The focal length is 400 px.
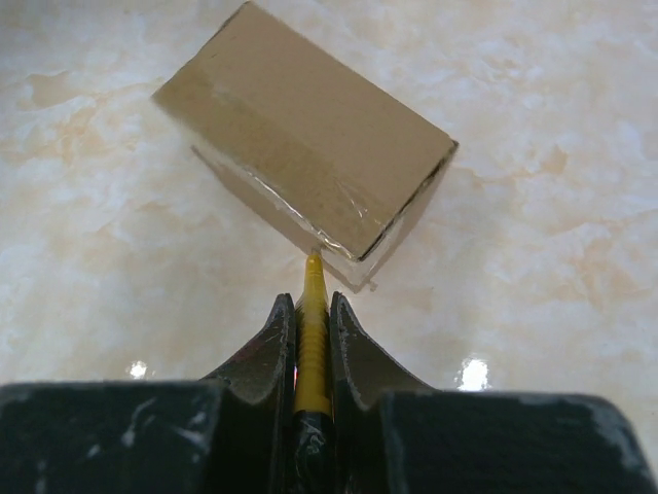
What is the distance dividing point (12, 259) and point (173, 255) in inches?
4.19

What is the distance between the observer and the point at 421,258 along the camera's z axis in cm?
24.6

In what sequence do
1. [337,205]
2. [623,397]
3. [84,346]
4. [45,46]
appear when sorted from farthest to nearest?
[45,46], [84,346], [623,397], [337,205]

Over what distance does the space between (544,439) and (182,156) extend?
27.4 cm

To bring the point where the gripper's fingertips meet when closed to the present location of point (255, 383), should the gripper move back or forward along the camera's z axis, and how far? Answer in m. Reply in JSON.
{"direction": "back", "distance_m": 0.075}

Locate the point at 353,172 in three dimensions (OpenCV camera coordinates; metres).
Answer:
(0.009, -0.029, 0.151)

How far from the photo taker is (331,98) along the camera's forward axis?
0.519 feet

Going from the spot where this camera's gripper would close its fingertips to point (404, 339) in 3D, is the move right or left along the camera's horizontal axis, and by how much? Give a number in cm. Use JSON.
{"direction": "right", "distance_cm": 4.8}

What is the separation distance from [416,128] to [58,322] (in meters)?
0.24

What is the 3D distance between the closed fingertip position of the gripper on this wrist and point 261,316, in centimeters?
10.2

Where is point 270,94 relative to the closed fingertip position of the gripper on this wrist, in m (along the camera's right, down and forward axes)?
(-0.019, -0.082, 0.011)

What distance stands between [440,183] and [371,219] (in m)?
0.13

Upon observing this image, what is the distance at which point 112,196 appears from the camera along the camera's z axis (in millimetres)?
264

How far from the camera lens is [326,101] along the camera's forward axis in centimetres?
15.8

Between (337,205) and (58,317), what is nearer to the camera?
(337,205)

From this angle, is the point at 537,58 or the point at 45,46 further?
the point at 45,46

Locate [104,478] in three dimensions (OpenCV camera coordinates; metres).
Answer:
(-0.017, 0.017, 0.030)

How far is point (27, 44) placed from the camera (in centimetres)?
29.5

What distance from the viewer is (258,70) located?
0.16 m

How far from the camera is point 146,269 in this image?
0.25 meters

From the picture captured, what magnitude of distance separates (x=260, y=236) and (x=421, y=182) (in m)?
0.13

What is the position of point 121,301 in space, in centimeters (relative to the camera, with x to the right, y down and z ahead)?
(-12.8, 3.1, 24.8)

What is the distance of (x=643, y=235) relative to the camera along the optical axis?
9.55 inches

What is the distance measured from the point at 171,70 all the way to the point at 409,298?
0.749 feet

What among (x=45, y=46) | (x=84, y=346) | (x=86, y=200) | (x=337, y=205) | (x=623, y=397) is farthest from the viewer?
(x=45, y=46)

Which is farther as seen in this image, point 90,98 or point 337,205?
point 90,98

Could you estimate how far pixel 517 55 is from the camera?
0.901 ft
